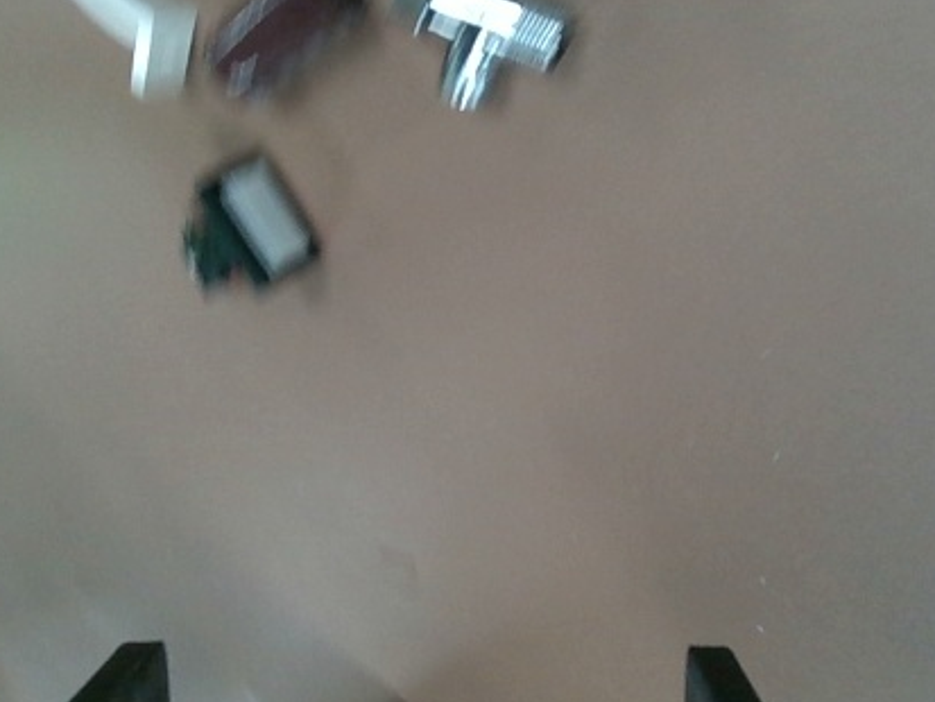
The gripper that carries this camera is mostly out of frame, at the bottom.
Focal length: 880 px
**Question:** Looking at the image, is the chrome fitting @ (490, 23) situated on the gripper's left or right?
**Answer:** From what I can see, right.

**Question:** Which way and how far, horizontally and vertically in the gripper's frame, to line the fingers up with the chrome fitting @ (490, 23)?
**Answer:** Move 12 millimeters to the right and 160 millimeters up.

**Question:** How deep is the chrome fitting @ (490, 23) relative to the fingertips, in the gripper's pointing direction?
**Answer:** Approx. 130 millimeters.

